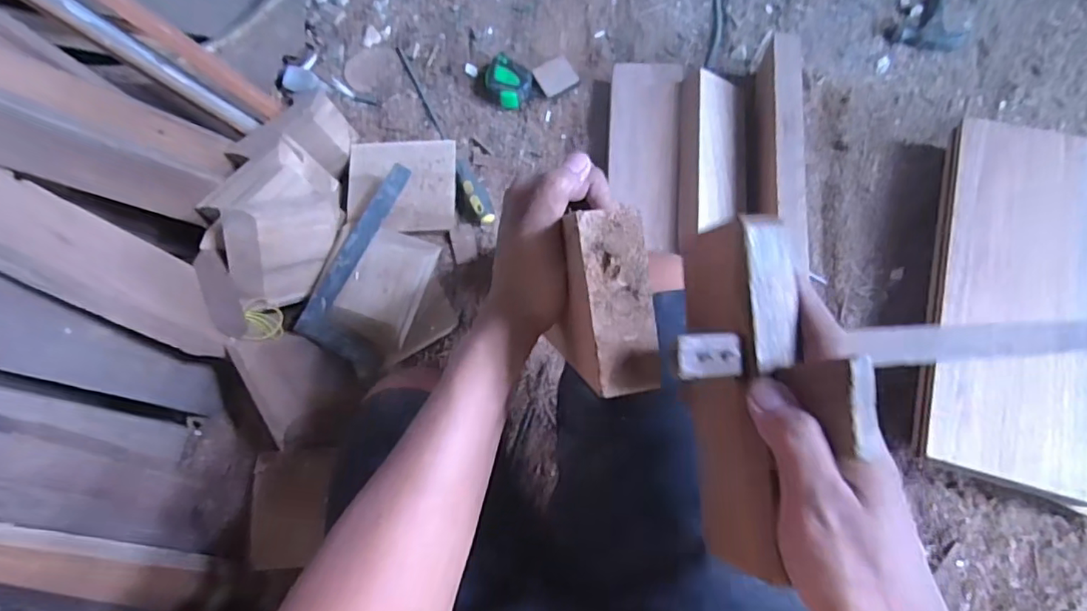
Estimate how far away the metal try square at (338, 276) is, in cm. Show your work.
Opposite edges: (410, 171), (319, 346)
Actual span ~ 25.5 cm
Apparent span = sqrt((410 - 319)**2 + (346 - 171)**2) = 197 px
Focal length ~ 570 px
Distance = focal length * actual span / apparent span = 570 * 25.5 / 197 = 73.8 cm
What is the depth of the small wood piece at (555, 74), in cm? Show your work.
Opposite edges: (539, 87), (573, 67)
Actual span ~ 5.8 cm
Apparent span = sqrt((573 - 539)**2 + (87 - 67)**2) = 39 px
Distance = focal length * actual span / apparent span = 570 * 5.8 / 39 = 84.8 cm
